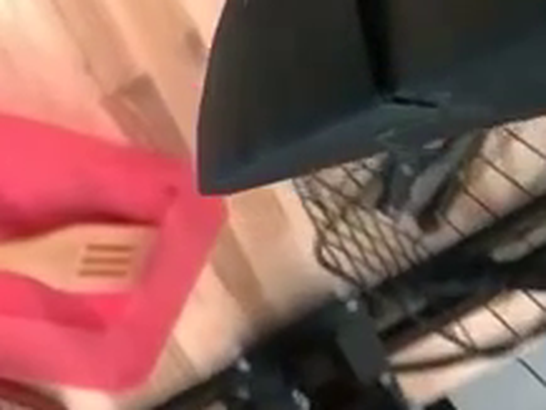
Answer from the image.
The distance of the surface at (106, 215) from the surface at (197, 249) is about seventy-eight millimetres.
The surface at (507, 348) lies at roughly eight hundred sixty-five millimetres from the camera.
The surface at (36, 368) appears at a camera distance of six hundred twelve millimetres.
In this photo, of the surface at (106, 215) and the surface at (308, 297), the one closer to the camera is the surface at (106, 215).
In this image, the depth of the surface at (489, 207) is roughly seven hundred sixty-five millimetres.
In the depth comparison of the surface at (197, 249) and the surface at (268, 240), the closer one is the surface at (197, 249).
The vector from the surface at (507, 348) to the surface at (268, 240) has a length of three hundred eight millimetres.
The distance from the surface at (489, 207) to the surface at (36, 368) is four hundred fourteen millimetres.
